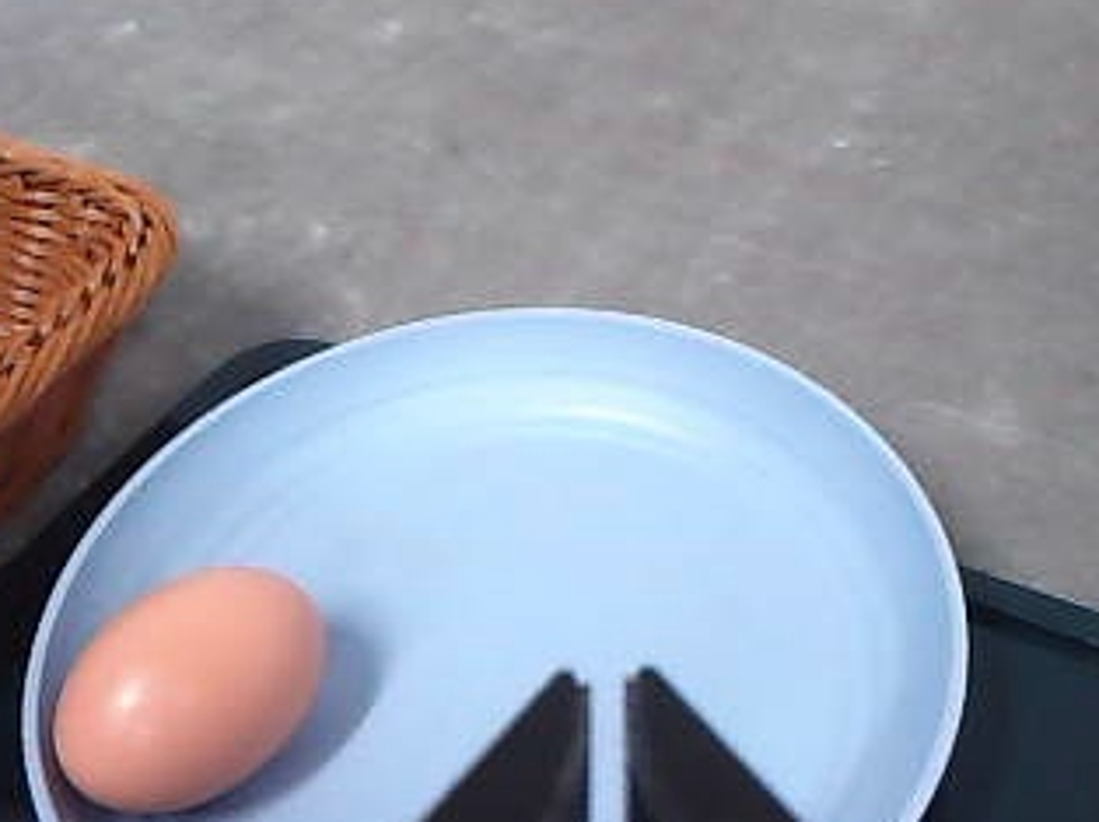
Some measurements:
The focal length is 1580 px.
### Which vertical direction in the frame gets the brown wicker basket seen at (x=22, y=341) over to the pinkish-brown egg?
Down.

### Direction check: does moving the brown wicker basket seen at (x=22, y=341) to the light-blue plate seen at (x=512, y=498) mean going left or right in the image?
Right.

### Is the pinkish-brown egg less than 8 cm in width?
Yes.

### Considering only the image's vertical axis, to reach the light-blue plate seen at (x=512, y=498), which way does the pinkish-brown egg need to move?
Up.

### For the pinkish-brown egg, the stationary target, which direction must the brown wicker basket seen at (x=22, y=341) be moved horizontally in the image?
Right.

